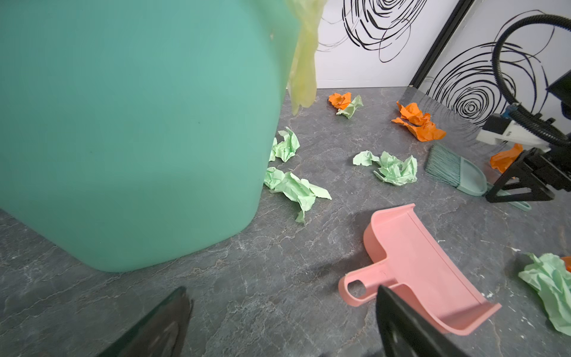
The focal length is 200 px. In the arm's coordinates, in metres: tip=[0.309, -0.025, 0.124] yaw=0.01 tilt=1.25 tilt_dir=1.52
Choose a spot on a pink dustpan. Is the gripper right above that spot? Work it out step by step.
Pink dustpan: pixel (413, 267)
Where the gripper would land: (259, 342)
Error right in the image ≈ 0.195 m
Error up in the image ≈ 0.075 m
Image right, in the arm's axes = (cos(yaw), sin(yaw)) = (cos(0.01), sin(0.01)) = (1.000, 0.010)
Image up, in the arm's axes = (-sin(yaw), cos(yaw)) = (-0.010, 1.000)
Move = error right × image right + error up × image up = 0.195 × (1.000, 0.010) + 0.075 × (-0.010, 1.000) = (0.194, 0.077) m
Target = tip + move = (0.309, -0.025) + (0.194, 0.077) = (0.503, 0.052) m
Distance to move = √(0.194² + 0.077²) = 0.209 m
Lined up (within 0.02 m)? 0.209 ≥ 0.02, so no
